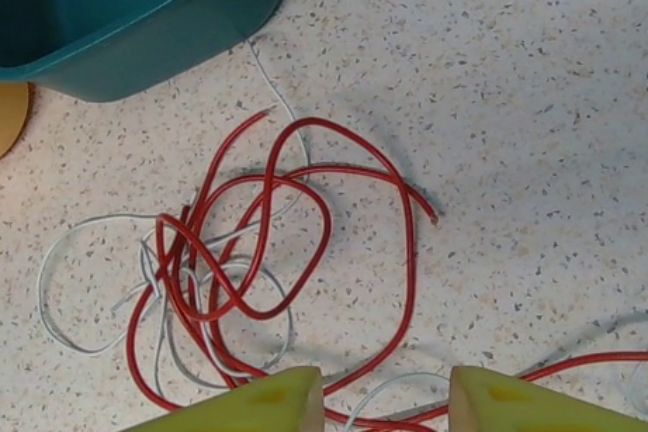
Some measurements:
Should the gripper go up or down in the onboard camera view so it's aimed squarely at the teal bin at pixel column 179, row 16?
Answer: up
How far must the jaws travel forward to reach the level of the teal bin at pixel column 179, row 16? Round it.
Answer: ~7 inches
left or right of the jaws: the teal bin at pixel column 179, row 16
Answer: left
